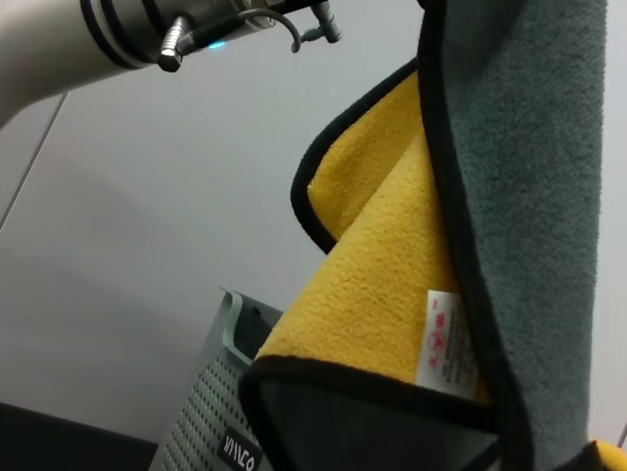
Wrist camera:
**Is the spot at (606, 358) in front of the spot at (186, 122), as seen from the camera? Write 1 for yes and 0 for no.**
1

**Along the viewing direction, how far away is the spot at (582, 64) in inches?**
8.6 in.

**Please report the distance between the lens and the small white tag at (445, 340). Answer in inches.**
7.8 in.

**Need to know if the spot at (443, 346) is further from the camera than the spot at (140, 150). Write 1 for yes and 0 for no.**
0

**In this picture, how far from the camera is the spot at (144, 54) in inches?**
13.6 in.

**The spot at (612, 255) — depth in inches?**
24.6 in.

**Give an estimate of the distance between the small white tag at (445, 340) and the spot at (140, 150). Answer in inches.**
21.9 in.

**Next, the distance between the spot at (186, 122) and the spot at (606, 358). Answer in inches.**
18.0 in.

